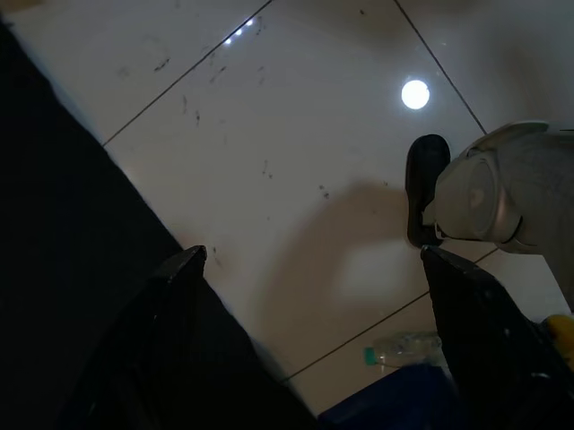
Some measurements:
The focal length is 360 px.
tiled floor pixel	(296, 134)
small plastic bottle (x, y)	(404, 350)
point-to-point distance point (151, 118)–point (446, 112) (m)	0.49
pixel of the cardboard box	Can't see any cardboard box
